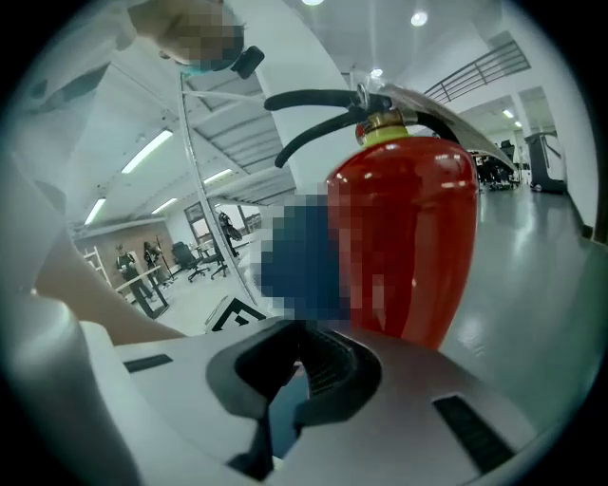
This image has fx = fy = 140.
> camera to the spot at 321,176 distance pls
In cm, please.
It's 41.5 cm away.
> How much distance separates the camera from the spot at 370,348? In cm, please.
6.1 cm from the camera.
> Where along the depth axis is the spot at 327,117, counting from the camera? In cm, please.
About 35.3 cm.
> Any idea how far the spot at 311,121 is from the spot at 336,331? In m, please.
Roughly 0.523 m in a straight line.
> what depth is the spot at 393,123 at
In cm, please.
7.4 cm from the camera.
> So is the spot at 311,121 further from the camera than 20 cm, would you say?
yes
